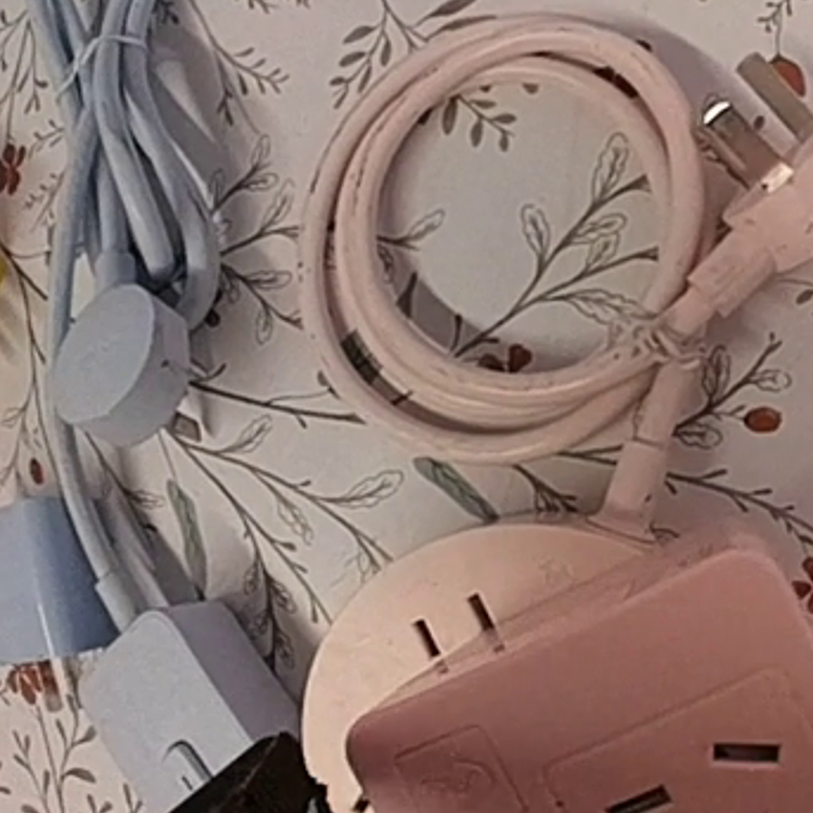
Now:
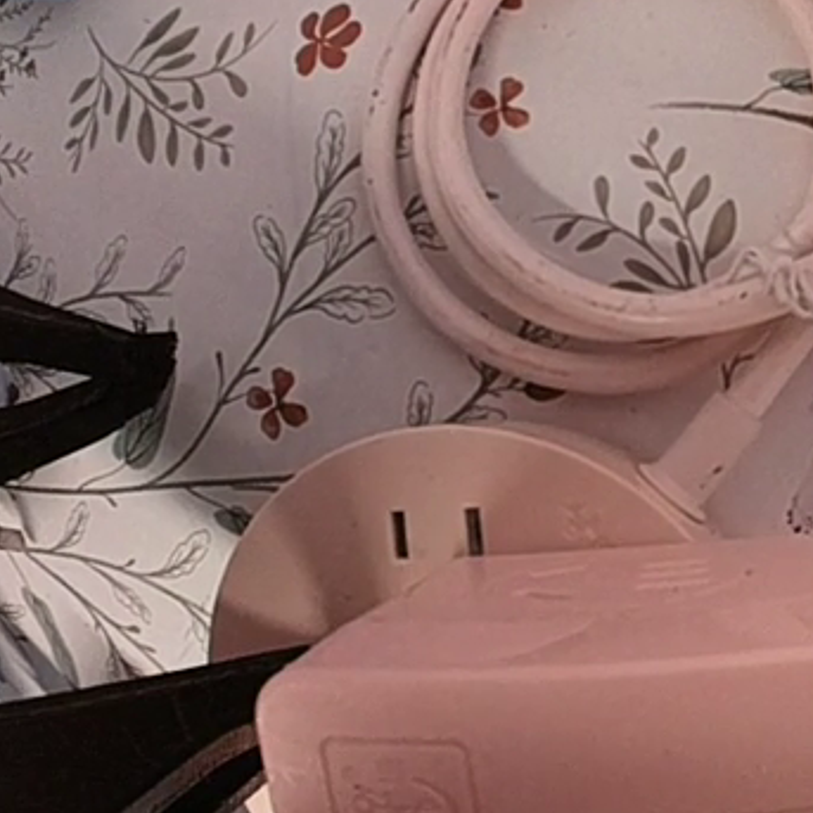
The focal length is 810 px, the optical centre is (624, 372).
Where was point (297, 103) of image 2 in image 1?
[586, 116]
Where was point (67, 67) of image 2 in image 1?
[349, 7]
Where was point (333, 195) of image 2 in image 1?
[605, 208]
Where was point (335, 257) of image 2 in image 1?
[597, 262]
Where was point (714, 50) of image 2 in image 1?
out of view
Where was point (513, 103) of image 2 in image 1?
hidden
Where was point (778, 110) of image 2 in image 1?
out of view
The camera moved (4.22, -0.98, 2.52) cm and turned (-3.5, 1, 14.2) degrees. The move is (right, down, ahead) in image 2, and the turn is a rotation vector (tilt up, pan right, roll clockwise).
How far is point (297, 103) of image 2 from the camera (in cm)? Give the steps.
Match in image 1: (586, 116)
Lens distortion: too large to triangulate
Depth ≈ 15.9 cm
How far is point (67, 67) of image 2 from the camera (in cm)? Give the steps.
Match in image 1: (349, 7)
Lens distortion: too large to triangulate
Depth ≈ 16.8 cm
